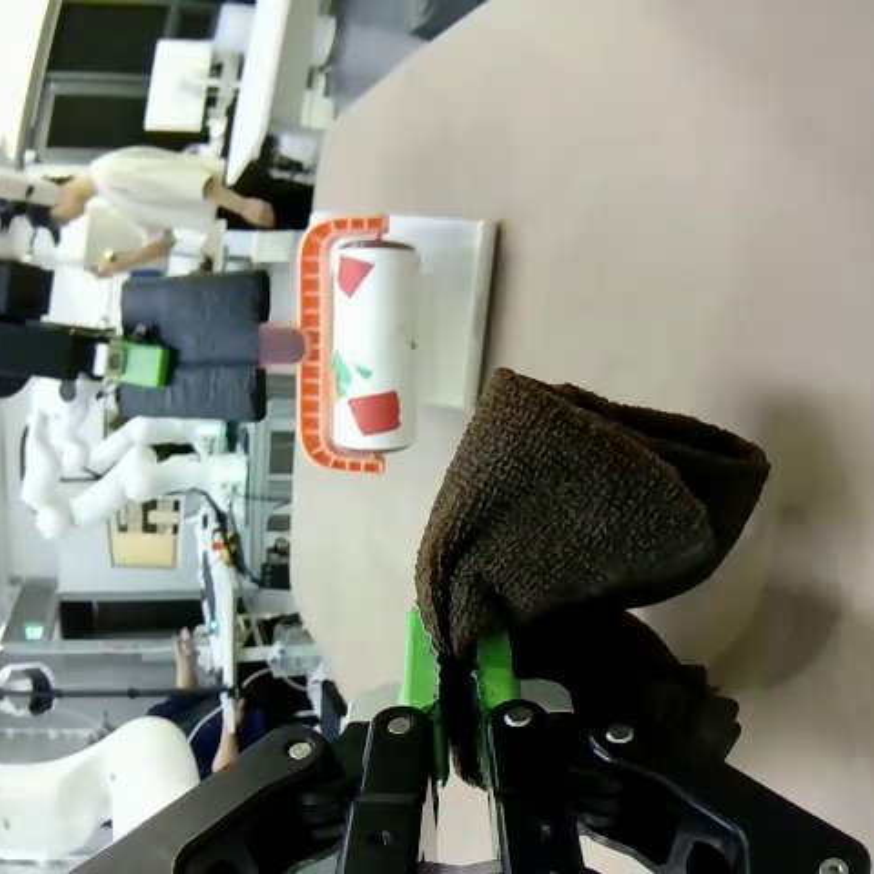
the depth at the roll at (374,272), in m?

0.319m, roughly.

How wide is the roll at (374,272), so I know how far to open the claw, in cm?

roughly 4.3cm

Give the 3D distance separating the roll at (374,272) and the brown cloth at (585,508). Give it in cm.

About 22.9cm apart.

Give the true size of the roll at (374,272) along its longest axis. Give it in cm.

Roughly 10.6cm.

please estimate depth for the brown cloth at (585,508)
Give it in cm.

12.1cm or so.

